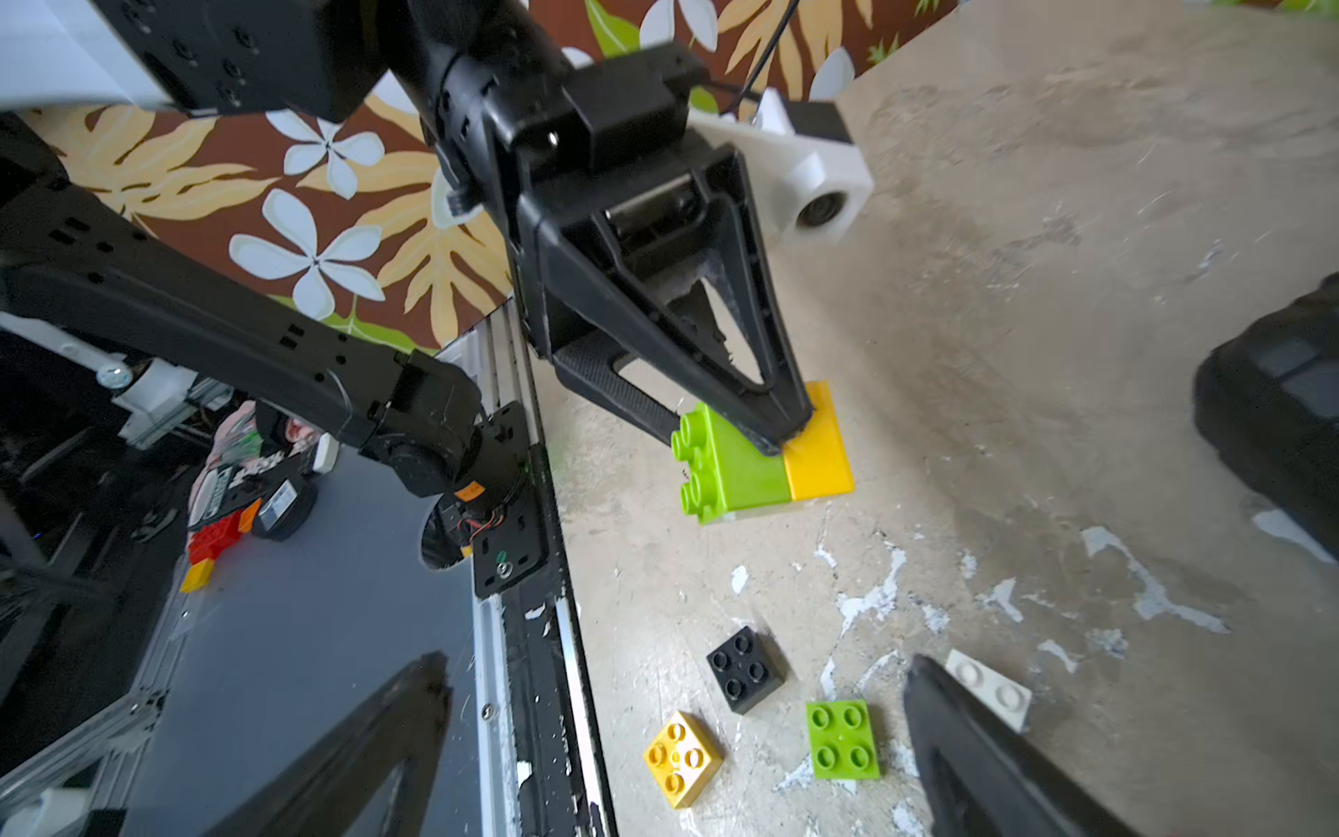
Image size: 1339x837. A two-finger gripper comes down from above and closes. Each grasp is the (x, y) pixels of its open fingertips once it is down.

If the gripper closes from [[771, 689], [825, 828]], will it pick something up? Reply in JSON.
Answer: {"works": false, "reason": "finger_hits_object"}

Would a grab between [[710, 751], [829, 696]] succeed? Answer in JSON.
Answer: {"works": false, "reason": "slips"}

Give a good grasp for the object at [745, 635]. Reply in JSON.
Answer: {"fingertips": [[711, 698], [784, 642]]}

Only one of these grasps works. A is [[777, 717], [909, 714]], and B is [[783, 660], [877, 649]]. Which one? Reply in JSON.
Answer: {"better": "A", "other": "misses"}

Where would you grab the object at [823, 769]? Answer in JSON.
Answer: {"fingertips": [[794, 741], [897, 739]]}

